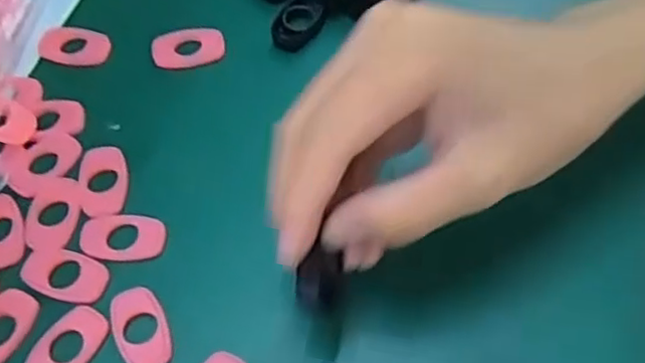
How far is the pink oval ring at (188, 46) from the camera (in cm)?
30.9
